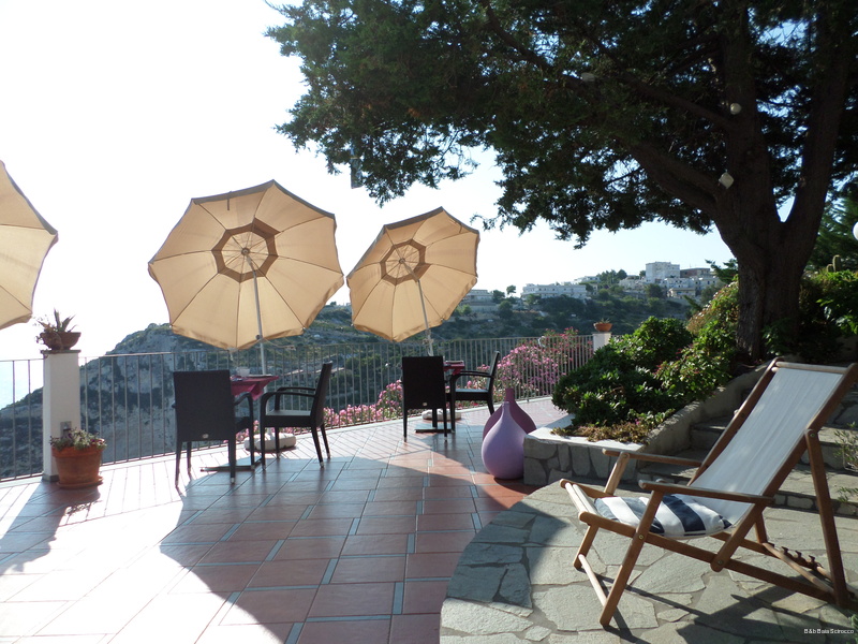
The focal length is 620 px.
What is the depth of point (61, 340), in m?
5.150
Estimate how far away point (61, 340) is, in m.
5.150
